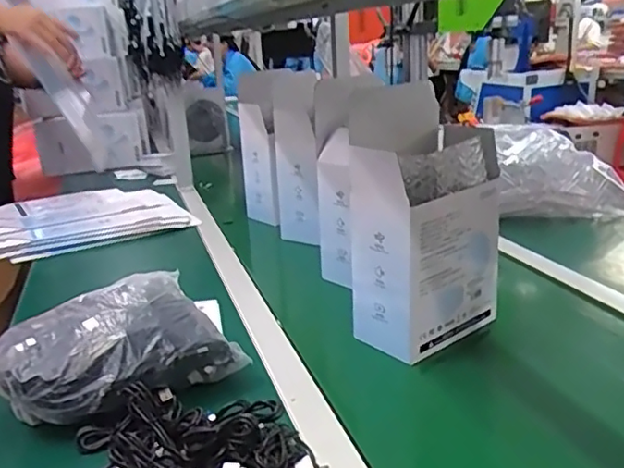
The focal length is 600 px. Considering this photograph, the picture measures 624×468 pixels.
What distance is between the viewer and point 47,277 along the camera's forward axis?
107.7 centimetres

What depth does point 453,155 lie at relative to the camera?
660mm

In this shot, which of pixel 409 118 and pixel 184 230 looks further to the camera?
pixel 184 230

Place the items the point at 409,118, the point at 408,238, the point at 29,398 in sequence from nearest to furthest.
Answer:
the point at 29,398
the point at 408,238
the point at 409,118

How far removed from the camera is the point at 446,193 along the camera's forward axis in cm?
65.6

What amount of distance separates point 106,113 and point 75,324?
1.297 m

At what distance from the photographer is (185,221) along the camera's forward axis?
1238mm

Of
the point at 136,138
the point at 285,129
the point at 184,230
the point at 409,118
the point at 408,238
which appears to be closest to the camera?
the point at 408,238

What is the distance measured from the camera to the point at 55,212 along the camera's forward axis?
4.239ft

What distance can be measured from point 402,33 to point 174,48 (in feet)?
3.306

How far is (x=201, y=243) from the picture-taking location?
1.149 meters

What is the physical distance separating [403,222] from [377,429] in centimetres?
28.5

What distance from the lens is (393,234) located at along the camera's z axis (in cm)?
65.8

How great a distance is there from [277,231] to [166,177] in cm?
71.1

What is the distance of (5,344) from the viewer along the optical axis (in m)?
0.592

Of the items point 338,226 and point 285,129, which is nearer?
point 338,226

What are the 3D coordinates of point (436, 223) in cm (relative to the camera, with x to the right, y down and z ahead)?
(13.4, -1.1, 64.9)

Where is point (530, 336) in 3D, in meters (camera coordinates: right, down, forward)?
(0.436, 0.204, 1.206)

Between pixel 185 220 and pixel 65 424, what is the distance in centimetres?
70.4

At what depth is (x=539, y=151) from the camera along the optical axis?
1123 millimetres

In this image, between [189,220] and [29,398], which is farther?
[189,220]

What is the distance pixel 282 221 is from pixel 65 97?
1.063 metres

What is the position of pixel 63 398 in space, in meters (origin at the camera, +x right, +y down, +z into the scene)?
(-0.230, 0.152, 0.552)
